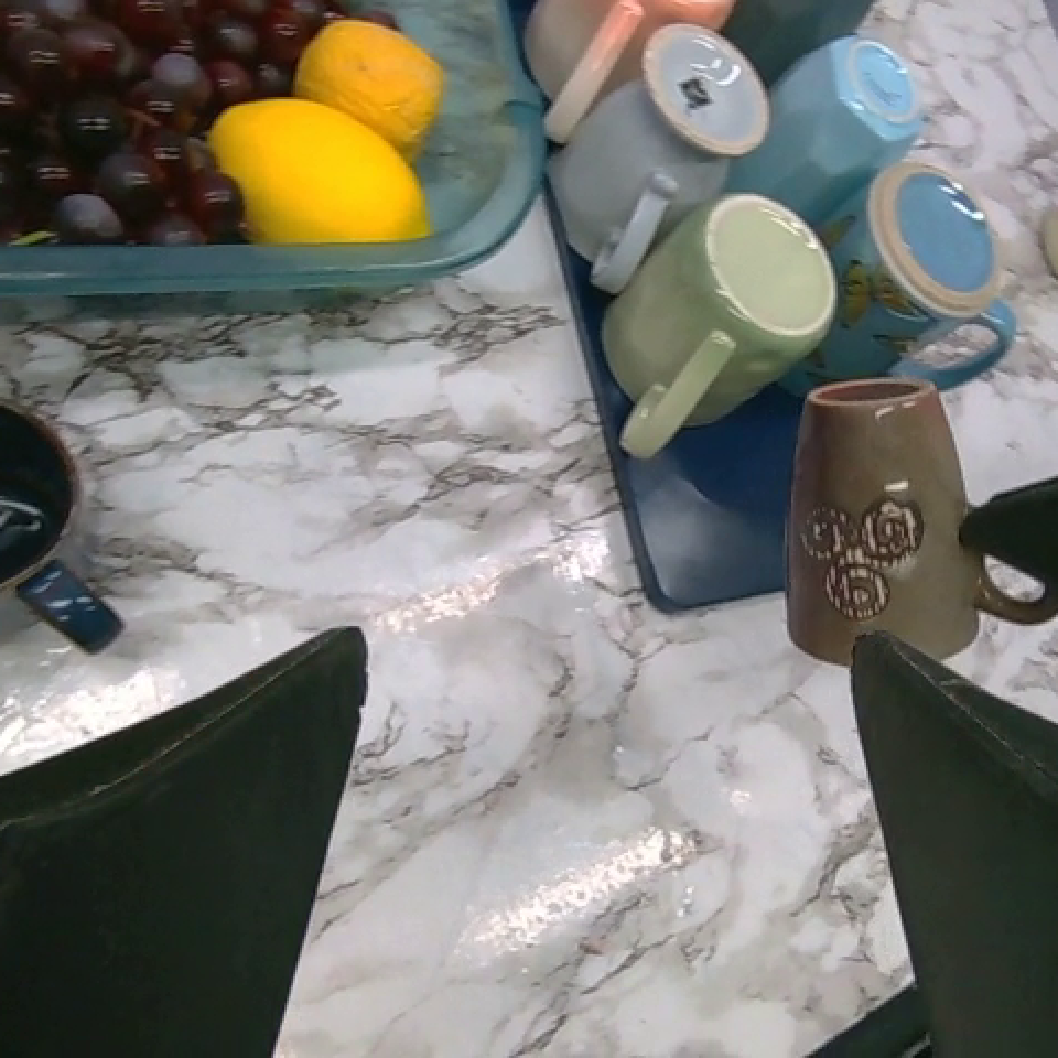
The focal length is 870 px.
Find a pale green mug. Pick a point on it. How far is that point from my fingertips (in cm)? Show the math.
Where the fingertips would meet: at (605, 648), depth ≈ 14.9 cm
Pale green mug: at (728, 307), depth ≈ 37.2 cm
Forward = object depth - fingertip depth = 37.2 - 14.9 = 22.3 cm
Right of the fingertips ≈ 4.3 cm
Down from the fingertips ≈ -11.9 cm
Total distance = √(forward² + right² + down²) = √(22.3² + 4.3² + (-11.9)²) = 25.6 cm
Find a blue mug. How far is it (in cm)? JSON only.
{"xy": [913, 252], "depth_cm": 40.0}
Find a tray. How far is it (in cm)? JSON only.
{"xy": [483, 197], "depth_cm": 34.6}
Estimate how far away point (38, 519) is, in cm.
30.4
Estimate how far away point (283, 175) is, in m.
0.33
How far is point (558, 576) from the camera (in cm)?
40.5
